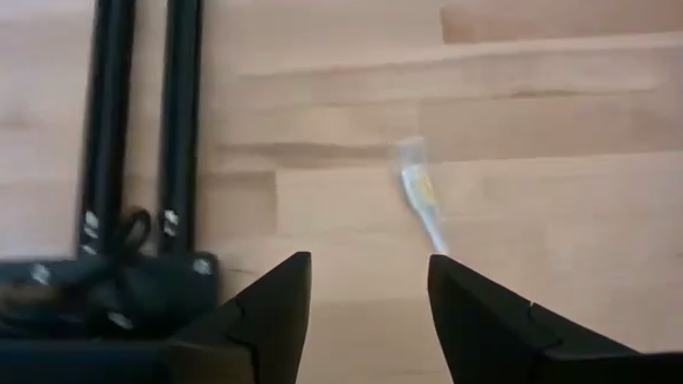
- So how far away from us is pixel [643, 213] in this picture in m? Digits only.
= 0.268
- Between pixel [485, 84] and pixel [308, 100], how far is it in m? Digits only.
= 0.136
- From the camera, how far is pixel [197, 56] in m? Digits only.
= 0.289
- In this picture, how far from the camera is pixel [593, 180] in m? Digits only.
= 0.274
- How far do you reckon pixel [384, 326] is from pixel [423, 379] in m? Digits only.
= 0.043
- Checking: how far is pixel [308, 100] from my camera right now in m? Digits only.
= 0.293
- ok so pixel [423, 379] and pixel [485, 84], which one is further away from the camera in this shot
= pixel [485, 84]
